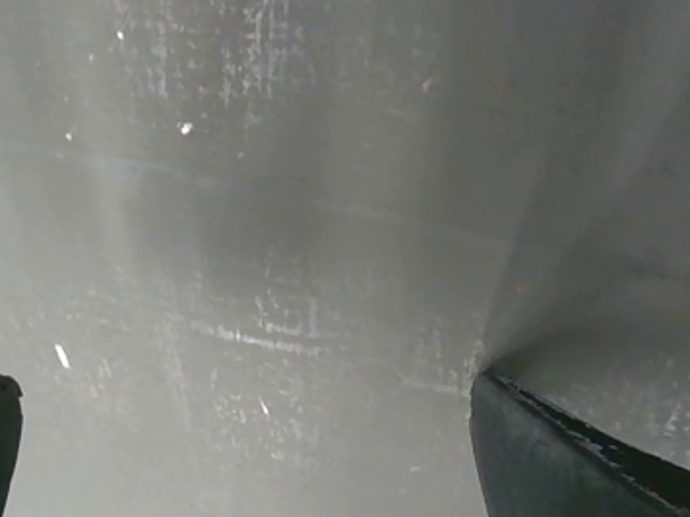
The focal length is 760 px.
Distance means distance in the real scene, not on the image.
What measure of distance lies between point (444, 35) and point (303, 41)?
2.4cm

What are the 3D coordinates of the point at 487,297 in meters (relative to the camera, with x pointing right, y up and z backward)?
(0.025, -0.007, -0.141)

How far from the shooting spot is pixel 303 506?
0.20 m

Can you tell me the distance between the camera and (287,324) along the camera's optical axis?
16.4 centimetres

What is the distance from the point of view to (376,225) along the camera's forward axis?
0.14 m

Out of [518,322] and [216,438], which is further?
[216,438]

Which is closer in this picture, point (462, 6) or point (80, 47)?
point (462, 6)

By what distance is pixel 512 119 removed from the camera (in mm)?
122

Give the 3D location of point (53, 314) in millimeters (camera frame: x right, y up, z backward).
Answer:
(-77, -15, -193)

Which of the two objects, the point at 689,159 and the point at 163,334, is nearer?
the point at 689,159

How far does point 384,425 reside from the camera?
169 mm

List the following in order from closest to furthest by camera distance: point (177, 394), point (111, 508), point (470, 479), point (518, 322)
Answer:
point (518, 322), point (470, 479), point (177, 394), point (111, 508)

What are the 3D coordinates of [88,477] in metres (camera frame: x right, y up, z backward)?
(-0.082, -0.070, -0.233)

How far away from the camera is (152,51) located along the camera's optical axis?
5.43 inches

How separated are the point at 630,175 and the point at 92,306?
12.7cm

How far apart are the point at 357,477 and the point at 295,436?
0.058 ft

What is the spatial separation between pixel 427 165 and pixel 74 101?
73 millimetres

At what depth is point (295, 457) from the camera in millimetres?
188

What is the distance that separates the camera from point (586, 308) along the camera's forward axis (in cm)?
13.6

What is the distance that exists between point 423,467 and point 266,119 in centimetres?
8.7

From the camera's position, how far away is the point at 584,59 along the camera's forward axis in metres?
0.11

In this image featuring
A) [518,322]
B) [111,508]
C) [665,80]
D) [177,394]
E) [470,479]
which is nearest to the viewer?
[665,80]
